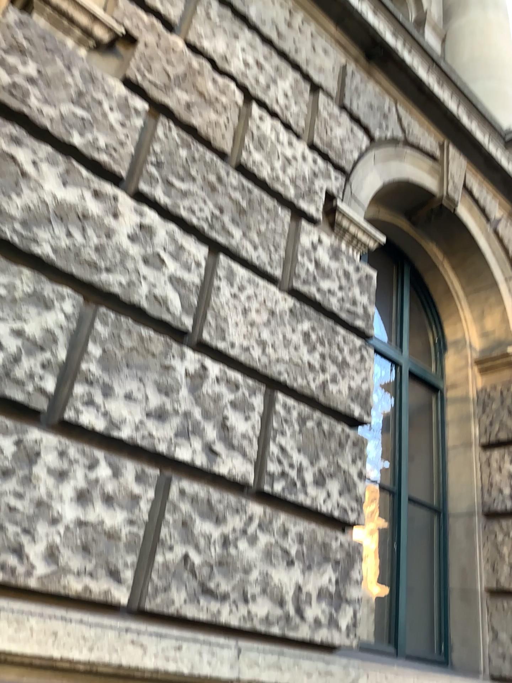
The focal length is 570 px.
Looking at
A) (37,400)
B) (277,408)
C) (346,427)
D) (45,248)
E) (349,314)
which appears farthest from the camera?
(349,314)

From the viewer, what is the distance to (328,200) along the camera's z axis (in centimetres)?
327

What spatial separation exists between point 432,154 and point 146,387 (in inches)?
132

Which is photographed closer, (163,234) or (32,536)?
(32,536)

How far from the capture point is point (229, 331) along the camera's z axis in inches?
97.3

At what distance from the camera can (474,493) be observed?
160 inches

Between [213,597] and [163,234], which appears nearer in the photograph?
[213,597]

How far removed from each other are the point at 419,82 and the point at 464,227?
3.86ft

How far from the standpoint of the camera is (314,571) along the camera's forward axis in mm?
2387

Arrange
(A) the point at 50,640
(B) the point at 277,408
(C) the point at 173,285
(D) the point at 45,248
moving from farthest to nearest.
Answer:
(B) the point at 277,408 → (C) the point at 173,285 → (D) the point at 45,248 → (A) the point at 50,640

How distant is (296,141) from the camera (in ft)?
10.7

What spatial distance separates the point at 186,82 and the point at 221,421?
65.5 inches

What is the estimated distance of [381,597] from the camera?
11.3 feet

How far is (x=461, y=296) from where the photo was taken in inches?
187

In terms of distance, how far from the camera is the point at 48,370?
1.88 metres

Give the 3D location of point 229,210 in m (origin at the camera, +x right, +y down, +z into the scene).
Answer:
(-0.12, -0.59, 2.70)

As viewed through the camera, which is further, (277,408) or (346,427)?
(346,427)

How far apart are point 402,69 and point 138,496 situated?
147 inches

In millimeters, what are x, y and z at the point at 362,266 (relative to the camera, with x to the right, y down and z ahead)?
(644, -405, 3389)

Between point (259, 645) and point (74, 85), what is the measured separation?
7.49ft

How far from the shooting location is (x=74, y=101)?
226cm

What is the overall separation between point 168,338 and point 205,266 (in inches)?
16.1

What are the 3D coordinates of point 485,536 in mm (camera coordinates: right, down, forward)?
(1576, 1380, 3879)
